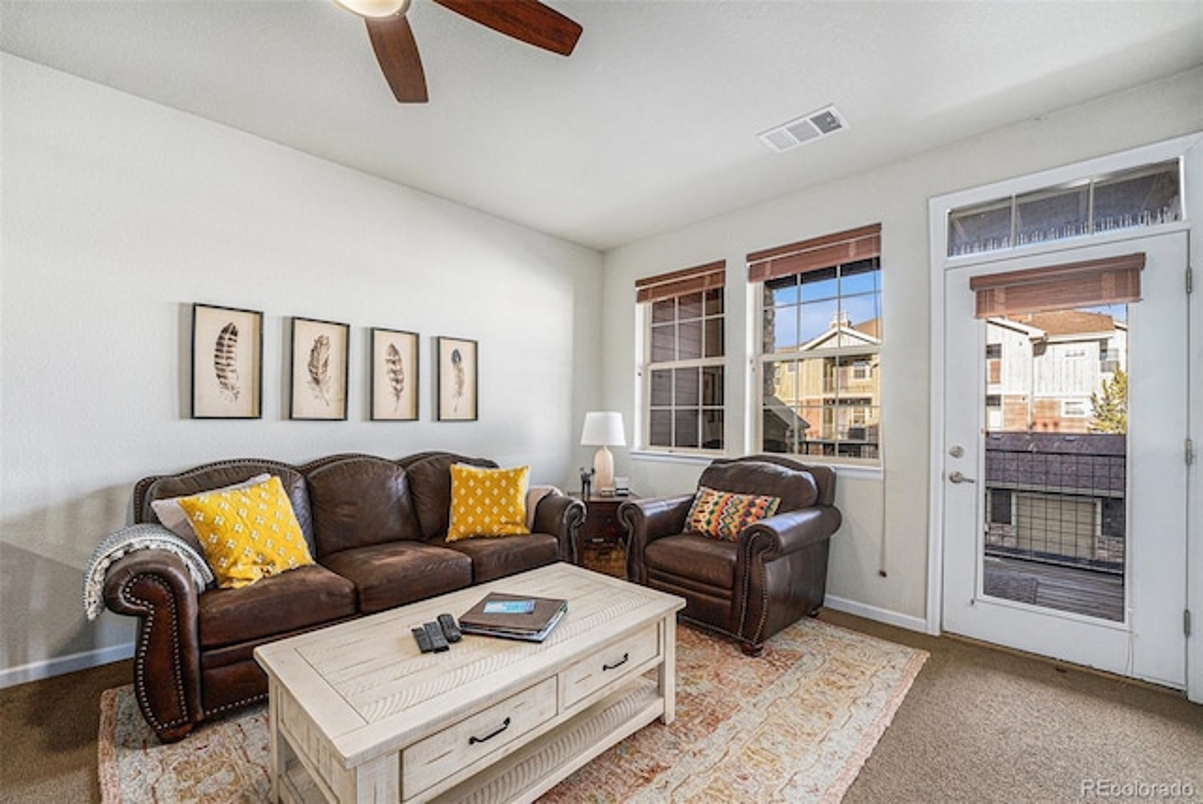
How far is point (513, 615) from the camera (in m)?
1.840
